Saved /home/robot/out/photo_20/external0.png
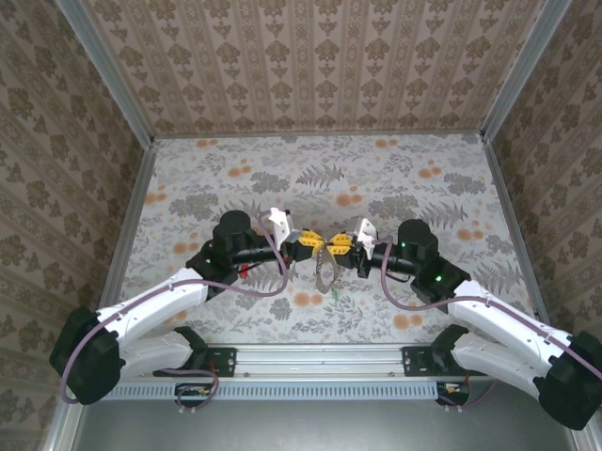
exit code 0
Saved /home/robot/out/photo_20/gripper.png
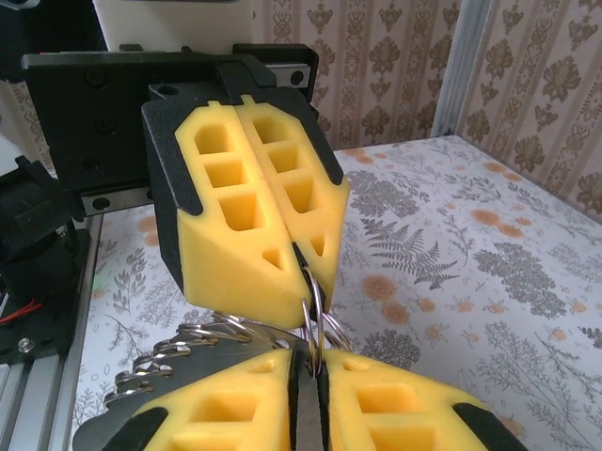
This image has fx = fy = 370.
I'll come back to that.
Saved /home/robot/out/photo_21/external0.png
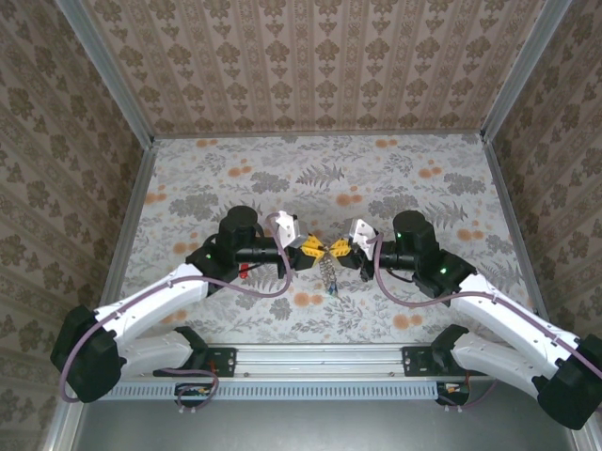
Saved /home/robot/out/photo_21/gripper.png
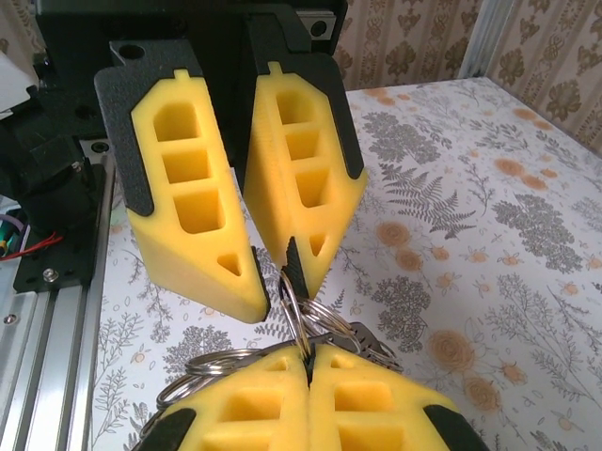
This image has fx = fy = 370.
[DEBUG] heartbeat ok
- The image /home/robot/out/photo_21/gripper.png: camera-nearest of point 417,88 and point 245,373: point 245,373
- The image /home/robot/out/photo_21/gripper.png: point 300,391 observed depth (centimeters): 6.9
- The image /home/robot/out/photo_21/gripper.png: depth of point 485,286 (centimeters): 38.6
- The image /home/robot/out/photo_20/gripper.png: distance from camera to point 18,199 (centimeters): 32.9
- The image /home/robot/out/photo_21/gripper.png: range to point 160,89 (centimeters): 9.2
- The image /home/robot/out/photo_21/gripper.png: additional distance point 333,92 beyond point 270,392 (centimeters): 3.8
